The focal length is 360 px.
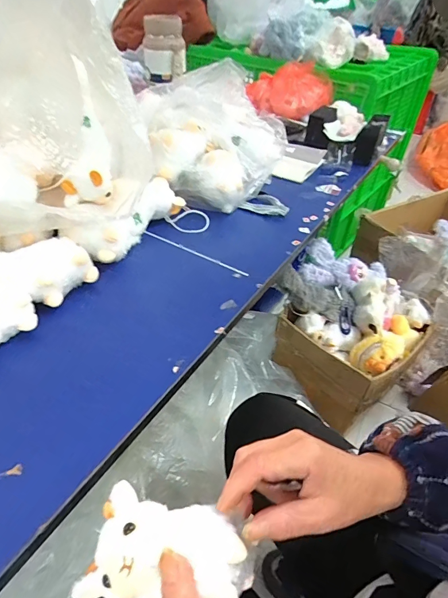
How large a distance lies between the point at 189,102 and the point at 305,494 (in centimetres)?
50.7

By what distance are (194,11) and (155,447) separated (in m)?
1.19

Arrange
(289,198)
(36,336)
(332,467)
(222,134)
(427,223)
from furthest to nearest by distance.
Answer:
(427,223) → (289,198) → (222,134) → (36,336) → (332,467)

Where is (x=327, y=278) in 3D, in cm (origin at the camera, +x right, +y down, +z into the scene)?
(25.4, -4.9, 89.7)

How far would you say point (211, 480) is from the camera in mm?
561

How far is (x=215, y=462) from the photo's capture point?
1.949ft

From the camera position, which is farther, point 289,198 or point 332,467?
point 289,198

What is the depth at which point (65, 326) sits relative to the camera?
0.41 meters

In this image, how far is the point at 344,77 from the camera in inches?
37.10

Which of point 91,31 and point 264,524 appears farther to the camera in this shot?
point 91,31

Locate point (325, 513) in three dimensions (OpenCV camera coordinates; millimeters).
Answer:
(70, 148, 251)

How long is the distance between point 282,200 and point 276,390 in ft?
1.34

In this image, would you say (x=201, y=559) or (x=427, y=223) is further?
(x=427, y=223)

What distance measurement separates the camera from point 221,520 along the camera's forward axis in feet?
0.82

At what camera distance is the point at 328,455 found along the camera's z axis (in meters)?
0.27

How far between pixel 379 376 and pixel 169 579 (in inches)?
24.68

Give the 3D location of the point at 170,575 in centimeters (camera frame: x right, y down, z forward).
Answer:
(-3.2, 16.8, 22.0)

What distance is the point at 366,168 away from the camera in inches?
29.64

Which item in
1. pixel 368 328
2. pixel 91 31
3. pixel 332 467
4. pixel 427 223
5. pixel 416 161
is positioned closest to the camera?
pixel 332 467

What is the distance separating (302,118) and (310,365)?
581 millimetres

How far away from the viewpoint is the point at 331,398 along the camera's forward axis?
0.82 metres

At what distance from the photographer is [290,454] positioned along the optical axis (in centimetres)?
25.8

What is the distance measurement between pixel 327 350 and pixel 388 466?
504 millimetres
